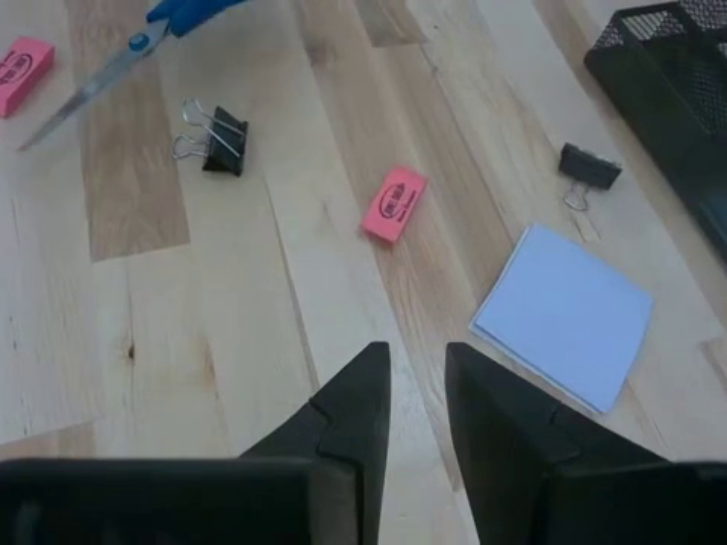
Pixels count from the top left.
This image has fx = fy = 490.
depth of the small pink rectangular eraser at (14, 76)
(in m) Answer in JSON.
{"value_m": 0.27}
Could you estimate how far pixel (34, 90) is from the camera? (in m) Answer in JSON.
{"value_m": 0.27}
Which is the more faraway one, pixel (409, 156) or pixel (64, 230)? Answer in JSON.
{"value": "pixel (409, 156)"}
